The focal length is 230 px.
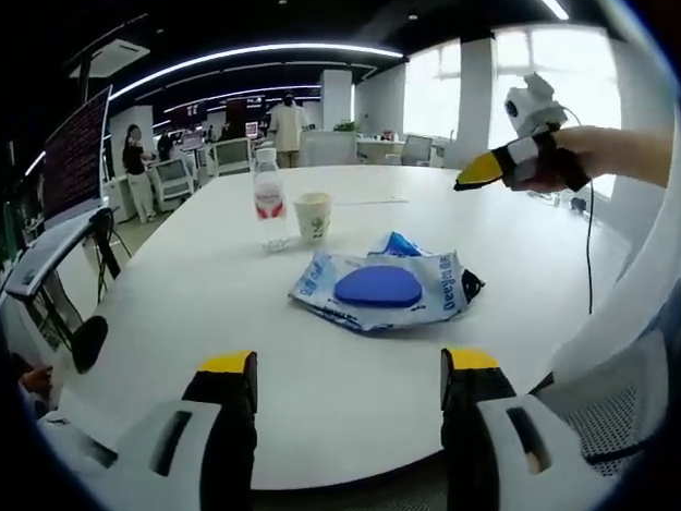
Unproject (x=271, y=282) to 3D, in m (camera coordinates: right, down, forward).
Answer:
(-0.102, 0.040, 0.329)

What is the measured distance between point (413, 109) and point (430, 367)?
187.72 inches

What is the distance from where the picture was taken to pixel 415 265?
0.306 meters

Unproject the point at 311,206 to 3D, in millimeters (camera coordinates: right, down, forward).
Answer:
(-50, -82, 378)

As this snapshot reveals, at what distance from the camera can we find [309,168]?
1078mm

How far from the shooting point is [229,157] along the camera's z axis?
2285mm

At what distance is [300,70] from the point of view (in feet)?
14.544

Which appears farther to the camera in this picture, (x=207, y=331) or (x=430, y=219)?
(x=430, y=219)

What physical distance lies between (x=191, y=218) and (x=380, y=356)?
61.4 centimetres

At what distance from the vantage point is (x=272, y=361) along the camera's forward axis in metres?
0.216

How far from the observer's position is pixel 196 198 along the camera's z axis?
724mm

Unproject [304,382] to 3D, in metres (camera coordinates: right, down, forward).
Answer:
(-0.036, 0.123, 0.196)

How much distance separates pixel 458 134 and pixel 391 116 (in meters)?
2.330

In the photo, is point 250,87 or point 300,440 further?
point 250,87

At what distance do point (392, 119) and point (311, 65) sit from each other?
2.542m

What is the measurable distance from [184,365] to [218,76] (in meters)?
6.373

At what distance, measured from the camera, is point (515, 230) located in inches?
20.07

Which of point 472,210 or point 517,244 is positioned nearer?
point 517,244

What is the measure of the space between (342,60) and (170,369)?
239.16 inches

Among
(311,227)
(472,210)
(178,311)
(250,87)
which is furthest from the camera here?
(250,87)

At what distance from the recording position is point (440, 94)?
2.853 m

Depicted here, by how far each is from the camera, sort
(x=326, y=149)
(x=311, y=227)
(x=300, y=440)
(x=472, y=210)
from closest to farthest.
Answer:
(x=300, y=440)
(x=311, y=227)
(x=472, y=210)
(x=326, y=149)

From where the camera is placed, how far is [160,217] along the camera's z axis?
258.9 cm
